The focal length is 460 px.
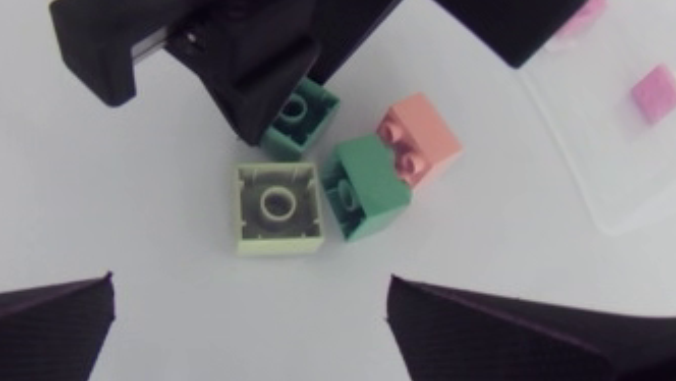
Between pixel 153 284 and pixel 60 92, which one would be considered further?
pixel 60 92

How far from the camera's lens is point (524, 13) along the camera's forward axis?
89 mm

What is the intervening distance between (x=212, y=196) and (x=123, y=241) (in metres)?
0.042

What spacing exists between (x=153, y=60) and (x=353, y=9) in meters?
0.104

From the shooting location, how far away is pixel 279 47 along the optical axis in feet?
0.391

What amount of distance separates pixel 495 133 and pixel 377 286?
0.355ft

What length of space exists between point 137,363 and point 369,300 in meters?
0.095

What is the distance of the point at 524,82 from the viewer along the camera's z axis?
26.1cm

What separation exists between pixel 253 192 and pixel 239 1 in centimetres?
9.1

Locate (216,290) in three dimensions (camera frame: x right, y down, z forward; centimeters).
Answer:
(-4.6, 3.9, 17.4)

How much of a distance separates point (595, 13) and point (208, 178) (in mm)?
301

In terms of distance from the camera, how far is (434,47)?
9.96 inches

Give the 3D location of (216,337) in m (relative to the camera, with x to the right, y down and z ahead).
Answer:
(-0.045, 0.057, 0.167)

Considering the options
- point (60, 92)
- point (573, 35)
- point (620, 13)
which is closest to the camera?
point (60, 92)

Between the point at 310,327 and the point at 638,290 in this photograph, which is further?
the point at 638,290

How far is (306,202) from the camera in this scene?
0.590ft

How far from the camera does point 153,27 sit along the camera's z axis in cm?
8.6

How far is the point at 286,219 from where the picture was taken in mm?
169

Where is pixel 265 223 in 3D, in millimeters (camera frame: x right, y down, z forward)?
(-27, 12, 170)

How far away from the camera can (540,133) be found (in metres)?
0.248

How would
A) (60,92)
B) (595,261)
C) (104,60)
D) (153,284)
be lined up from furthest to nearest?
(595,261), (60,92), (153,284), (104,60)

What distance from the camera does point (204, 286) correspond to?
0.173 meters
